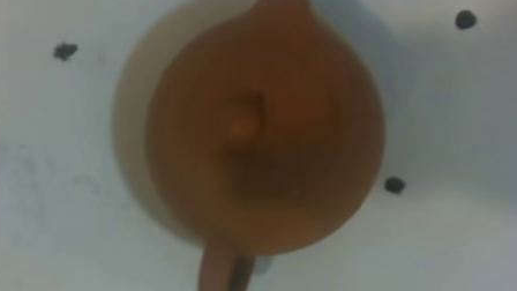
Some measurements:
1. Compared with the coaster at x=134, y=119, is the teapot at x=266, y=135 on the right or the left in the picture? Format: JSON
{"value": "right"}
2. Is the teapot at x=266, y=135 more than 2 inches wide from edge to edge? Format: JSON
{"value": true}
